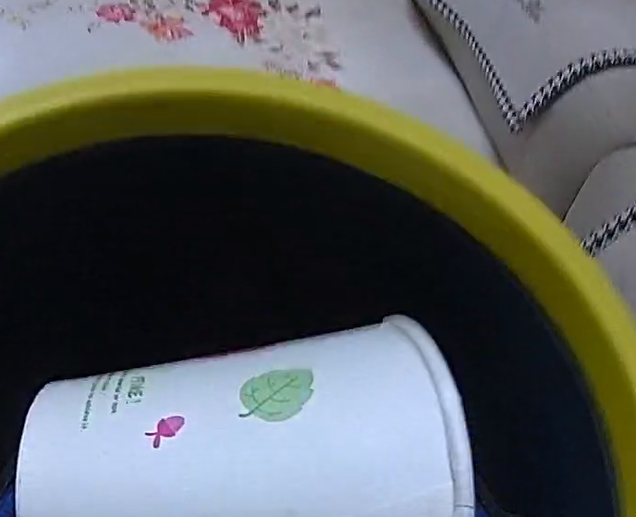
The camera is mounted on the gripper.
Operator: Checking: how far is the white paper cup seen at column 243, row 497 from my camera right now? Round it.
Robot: 9 centimetres.
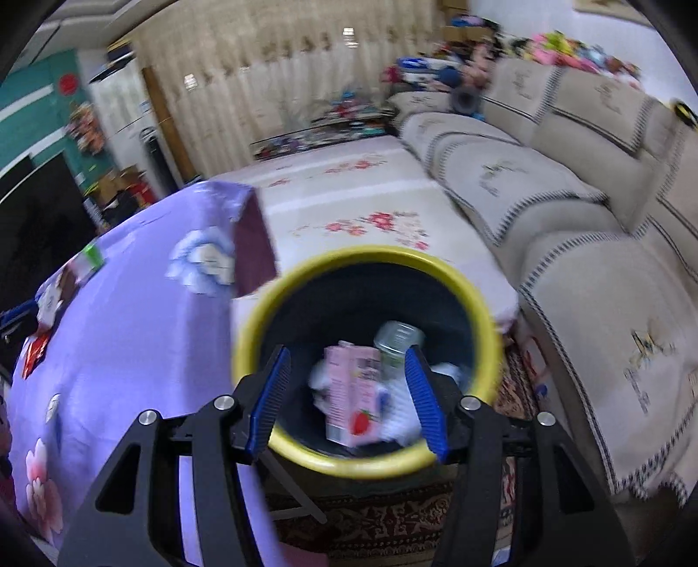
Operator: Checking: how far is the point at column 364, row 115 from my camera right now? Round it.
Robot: 206 centimetres.
